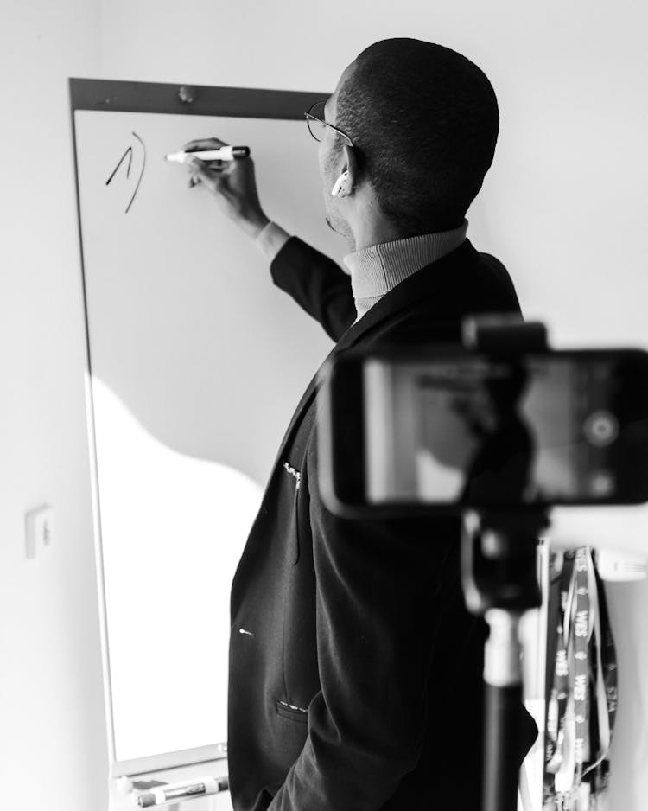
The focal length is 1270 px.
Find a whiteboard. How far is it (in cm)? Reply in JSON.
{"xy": [182, 399], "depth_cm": 174.5}
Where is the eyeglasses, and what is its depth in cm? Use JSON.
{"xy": [320, 124], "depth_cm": 162.2}
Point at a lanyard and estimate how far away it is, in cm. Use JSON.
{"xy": [581, 687], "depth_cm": 202.1}
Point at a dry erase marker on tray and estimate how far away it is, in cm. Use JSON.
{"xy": [182, 791], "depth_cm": 170.5}
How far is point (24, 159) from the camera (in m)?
1.878
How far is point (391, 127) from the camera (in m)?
1.319
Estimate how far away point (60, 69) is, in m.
1.941
